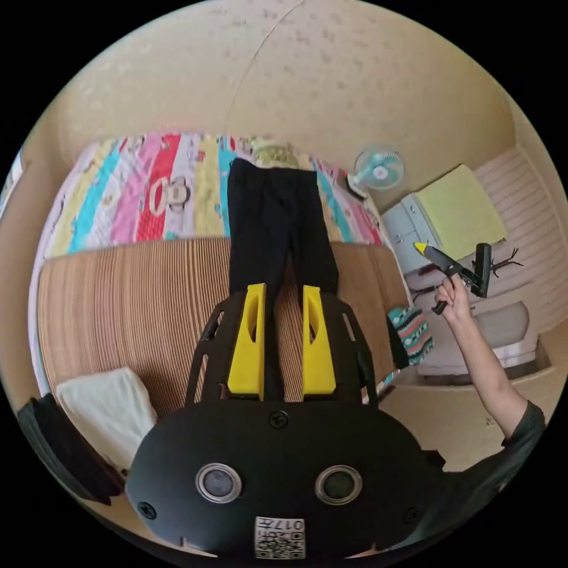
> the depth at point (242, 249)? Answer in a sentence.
Point (242, 249) appears at a camera distance of 46.6 cm.
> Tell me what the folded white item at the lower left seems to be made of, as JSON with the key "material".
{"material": "fabric"}
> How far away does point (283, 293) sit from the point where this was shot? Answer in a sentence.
In this image, the depth of point (283, 293) is roughly 49.8 cm.
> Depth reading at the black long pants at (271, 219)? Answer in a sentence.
The camera is separated from the black long pants at (271, 219) by 52.0 cm.
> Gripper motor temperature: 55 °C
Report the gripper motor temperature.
55 °C
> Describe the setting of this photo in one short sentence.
It is a bedroom, with a bed seen from above.
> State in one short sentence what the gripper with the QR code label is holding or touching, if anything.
Its yellow-tipped jaws are open around part of a black garment, but don't appear to be gripping it.
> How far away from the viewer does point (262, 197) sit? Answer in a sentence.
The z-distance from the camera to point (262, 197) is 52.6 cm.
